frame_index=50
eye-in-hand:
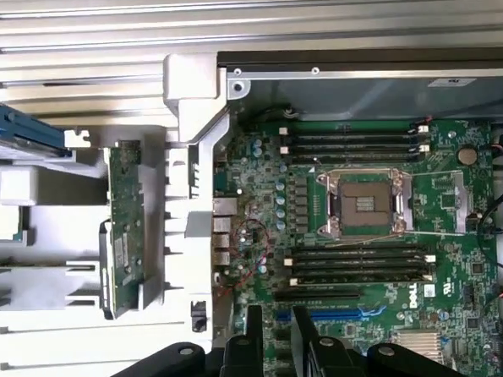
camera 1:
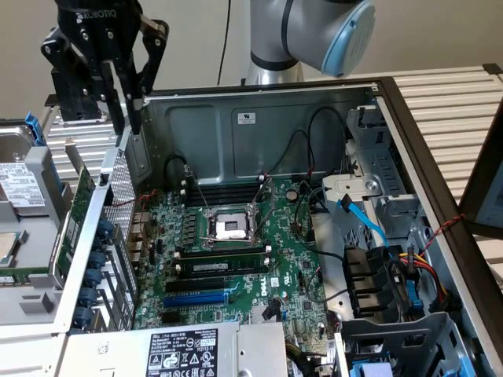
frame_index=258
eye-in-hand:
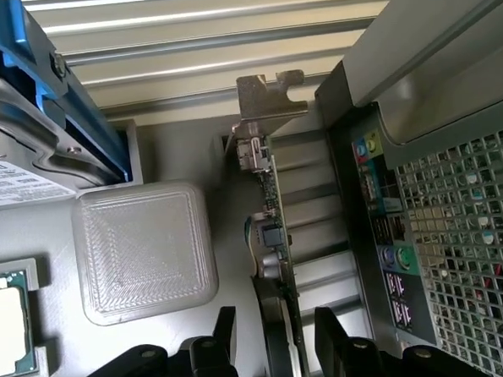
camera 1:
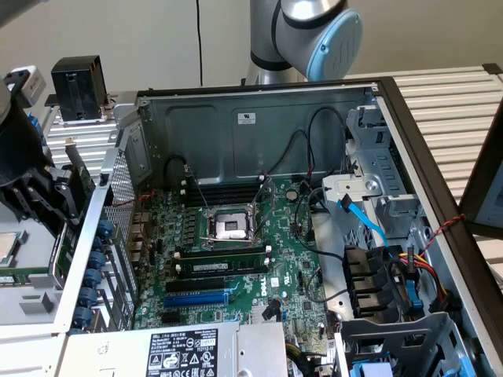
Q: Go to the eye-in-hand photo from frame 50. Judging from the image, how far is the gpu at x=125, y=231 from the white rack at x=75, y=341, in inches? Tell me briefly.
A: 6.7in
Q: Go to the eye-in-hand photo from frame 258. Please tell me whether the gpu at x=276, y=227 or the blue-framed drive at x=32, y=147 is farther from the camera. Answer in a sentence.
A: The gpu is further.
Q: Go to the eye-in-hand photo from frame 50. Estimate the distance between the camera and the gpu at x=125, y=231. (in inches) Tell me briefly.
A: 12.2in, roughly.
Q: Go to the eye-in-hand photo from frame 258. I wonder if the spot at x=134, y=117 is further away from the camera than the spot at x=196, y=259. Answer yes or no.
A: yes
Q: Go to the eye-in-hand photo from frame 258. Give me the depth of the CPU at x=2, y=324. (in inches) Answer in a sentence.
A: It's about 6.9in away.
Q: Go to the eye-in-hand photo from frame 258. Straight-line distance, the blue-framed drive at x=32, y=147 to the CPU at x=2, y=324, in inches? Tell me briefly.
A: Roughly 5.1in in a straight line.
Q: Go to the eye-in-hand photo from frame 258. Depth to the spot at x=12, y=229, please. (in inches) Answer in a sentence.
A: It's 7.6in away.
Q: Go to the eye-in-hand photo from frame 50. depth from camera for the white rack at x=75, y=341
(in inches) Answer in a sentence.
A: It's about 14.7in away.
